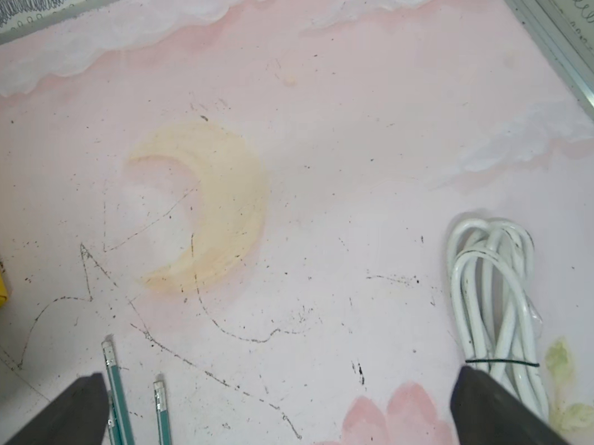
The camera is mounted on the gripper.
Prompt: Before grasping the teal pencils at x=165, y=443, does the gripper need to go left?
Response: yes

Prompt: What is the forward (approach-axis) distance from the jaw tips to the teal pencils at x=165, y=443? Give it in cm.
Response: 9.6

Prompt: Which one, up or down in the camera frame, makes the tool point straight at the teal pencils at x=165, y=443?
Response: down

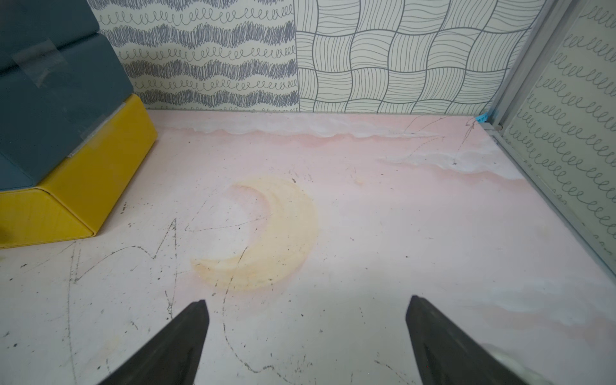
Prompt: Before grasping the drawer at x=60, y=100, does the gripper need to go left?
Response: yes

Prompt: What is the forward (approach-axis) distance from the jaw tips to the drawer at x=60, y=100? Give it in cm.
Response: 16.8

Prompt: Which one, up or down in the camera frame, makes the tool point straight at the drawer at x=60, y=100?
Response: up

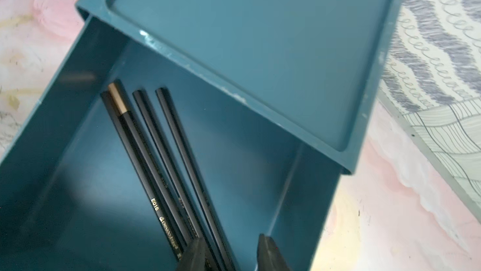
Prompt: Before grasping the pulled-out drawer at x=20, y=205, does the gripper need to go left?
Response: yes

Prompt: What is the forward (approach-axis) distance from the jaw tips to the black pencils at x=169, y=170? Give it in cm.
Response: 8.1

